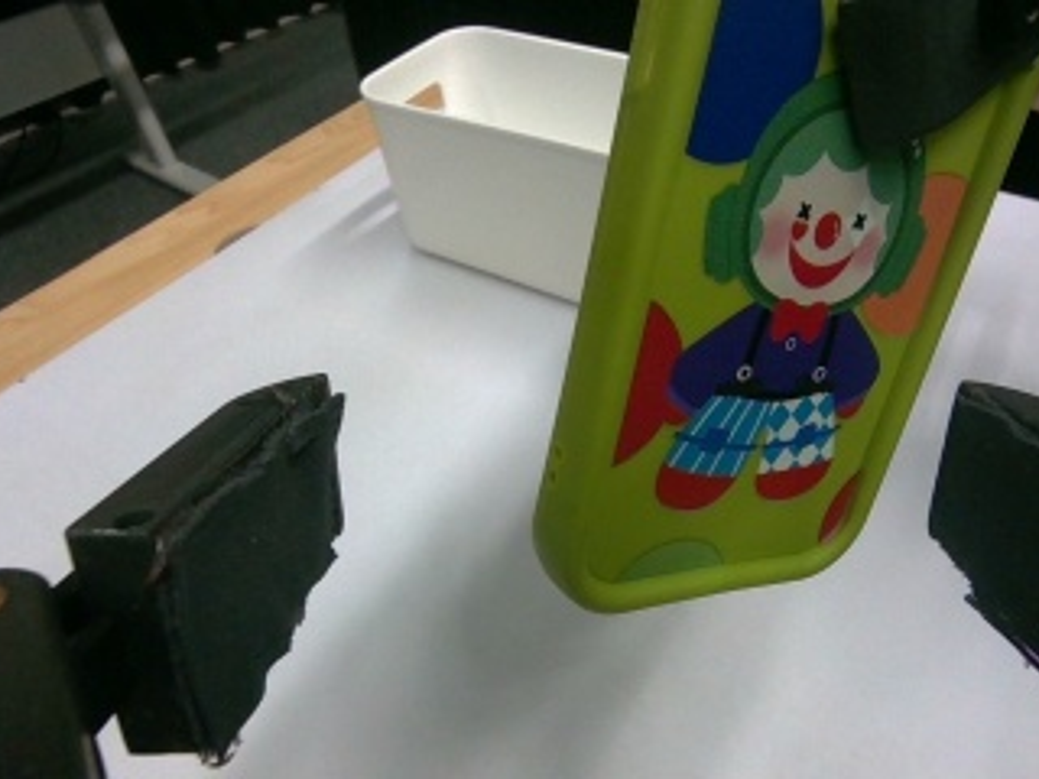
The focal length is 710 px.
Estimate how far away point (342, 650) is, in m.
0.248
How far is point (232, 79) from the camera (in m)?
2.066
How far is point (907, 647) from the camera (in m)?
0.245
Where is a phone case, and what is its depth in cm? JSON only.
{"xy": [784, 248], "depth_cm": 11.0}
